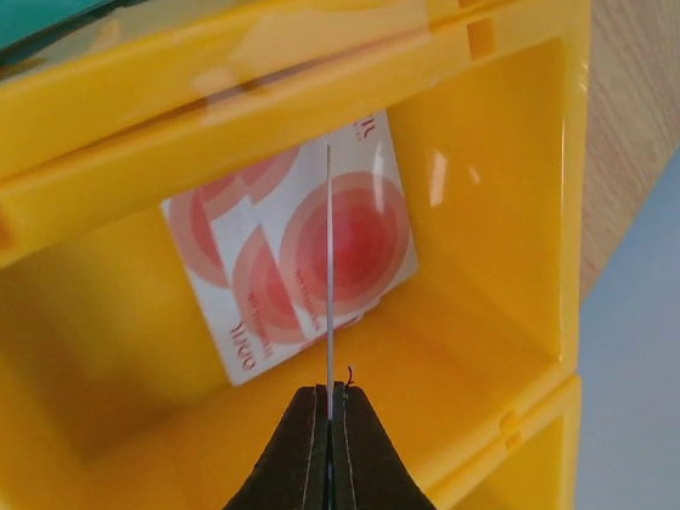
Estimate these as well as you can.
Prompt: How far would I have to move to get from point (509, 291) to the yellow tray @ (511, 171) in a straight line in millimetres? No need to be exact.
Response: 42

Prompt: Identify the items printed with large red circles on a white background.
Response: They look like flat printed cards or packets.

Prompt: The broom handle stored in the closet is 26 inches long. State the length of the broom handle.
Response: The broom handle is 26 inches long.

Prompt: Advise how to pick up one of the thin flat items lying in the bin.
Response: Pinch it gently by the edges.

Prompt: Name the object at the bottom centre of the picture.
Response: It is the dark gripper, with a thin blade-like finger pointing upward.

